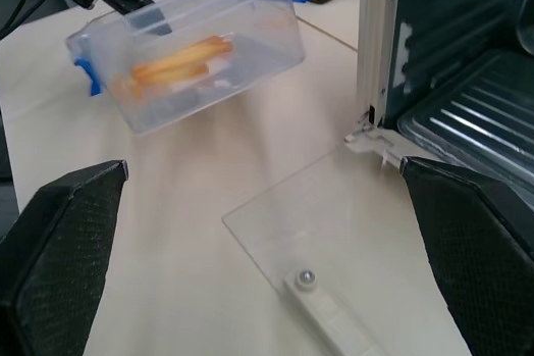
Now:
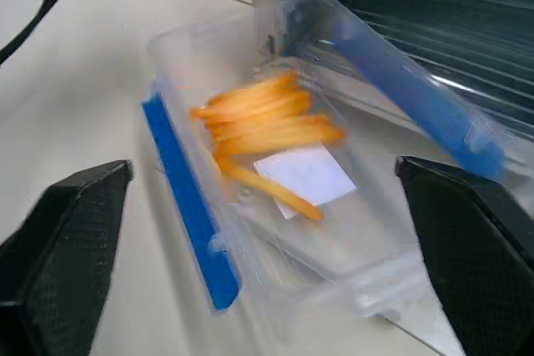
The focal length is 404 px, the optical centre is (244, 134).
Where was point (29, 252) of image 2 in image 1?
on the gripper
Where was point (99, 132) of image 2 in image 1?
[190, 165]
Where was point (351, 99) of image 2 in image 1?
hidden
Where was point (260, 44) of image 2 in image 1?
[359, 112]
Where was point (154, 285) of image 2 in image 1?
[200, 340]
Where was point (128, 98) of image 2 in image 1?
[224, 136]
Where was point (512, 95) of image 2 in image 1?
out of view
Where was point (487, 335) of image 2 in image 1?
on the gripper
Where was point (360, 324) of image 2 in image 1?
out of view
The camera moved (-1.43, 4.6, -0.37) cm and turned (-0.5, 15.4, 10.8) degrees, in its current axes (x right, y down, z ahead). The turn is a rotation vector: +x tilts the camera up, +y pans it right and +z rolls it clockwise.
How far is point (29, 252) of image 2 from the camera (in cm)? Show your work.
Match in image 1: it moves with the camera, so can't triangulate
Depth ≈ 6.1 cm
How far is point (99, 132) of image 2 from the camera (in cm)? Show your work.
Match in image 1: (190, 165)
Lens distortion: small
Without the rotation = (190, 165) rotated by (0.5, -15.4, -10.8) degrees = (80, 185)
Shift in y = 185 - 132 = 53 px
Pixels from centre = 185 - 134 = 51 px
Depth = (focal length · move down - pixels from centre · move ahead) / shift = (404 · 4.6 - 51 · (-0.37)) / 53 = (1858.4 - (-18.87)) / 53 = 1877.27 / 53 = 35.4 cm
